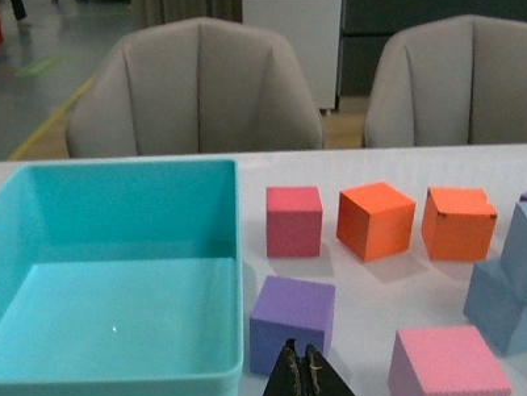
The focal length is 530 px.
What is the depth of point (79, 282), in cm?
54.1
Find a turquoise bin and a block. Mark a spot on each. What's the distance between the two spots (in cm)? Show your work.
Turquoise bin: at (67, 344), depth ~ 46.8 cm
Block: at (450, 386), depth ~ 33.0 cm
Difference across the image ~ 28.6 cm
Depth difference = 46.8 - 33.0 = 13.8 cm
Straight-line distance = sqrt(difference across the image**2 + depth difference**2) = sqrt(28.6**2 + 13.8**2) = 31.8 cm
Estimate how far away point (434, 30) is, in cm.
93.4
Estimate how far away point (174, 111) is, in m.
0.967
